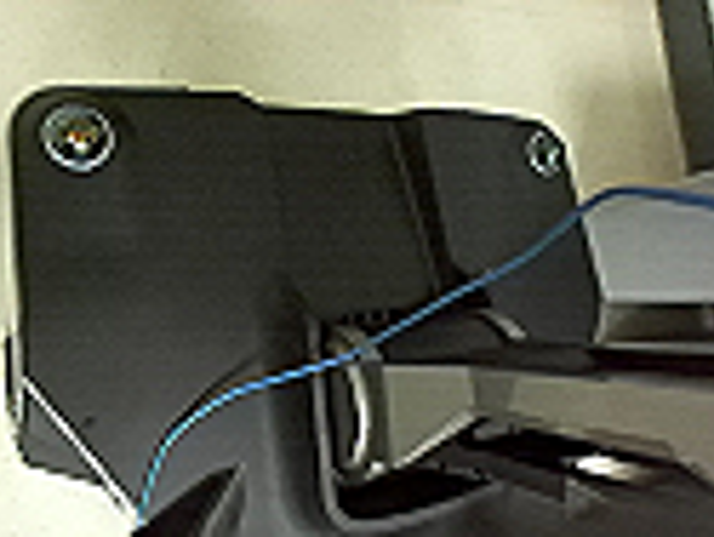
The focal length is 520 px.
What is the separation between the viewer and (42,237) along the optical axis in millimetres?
398

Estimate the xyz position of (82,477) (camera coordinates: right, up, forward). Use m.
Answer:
(-0.213, -0.163, 0.386)

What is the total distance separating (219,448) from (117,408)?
0.087 m

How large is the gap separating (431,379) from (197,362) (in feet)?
0.639

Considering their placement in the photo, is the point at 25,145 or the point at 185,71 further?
the point at 185,71

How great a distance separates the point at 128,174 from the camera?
17.14 inches

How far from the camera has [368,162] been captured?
0.603 m

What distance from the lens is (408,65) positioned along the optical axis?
3.177ft

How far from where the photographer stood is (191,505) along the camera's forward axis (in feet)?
0.350

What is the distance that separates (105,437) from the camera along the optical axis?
0.385 meters

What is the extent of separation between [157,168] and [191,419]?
0.720 feet

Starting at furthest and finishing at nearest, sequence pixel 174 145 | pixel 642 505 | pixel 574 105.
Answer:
pixel 574 105
pixel 174 145
pixel 642 505

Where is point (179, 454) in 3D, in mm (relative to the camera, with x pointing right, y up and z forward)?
(-141, -148, 401)

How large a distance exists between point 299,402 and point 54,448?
19.3 cm

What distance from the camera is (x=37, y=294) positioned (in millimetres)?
389

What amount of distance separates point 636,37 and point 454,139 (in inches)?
38.93

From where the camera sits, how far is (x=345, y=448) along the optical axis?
41.1 cm

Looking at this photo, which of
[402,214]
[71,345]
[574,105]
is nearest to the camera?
[71,345]

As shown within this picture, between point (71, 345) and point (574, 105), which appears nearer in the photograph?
point (71, 345)

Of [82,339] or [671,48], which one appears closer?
[82,339]

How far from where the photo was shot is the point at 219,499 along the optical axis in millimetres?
108

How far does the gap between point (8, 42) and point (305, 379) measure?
61.3cm

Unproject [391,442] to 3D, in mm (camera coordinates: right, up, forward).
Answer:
(24, -124, 372)
